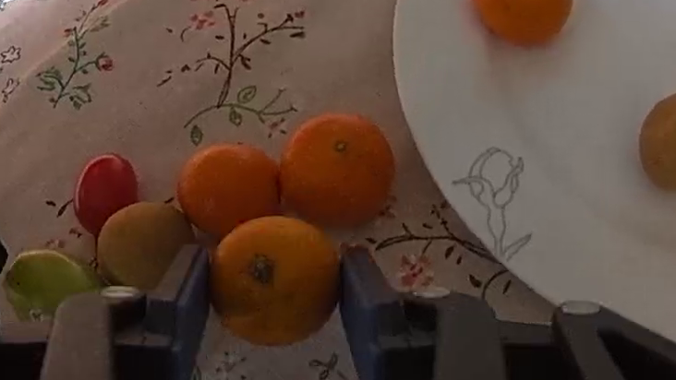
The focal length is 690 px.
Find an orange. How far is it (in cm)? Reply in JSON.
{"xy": [277, 273], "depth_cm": 12.9}
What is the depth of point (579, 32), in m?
0.208
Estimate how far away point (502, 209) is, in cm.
17.3
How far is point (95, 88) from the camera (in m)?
0.250
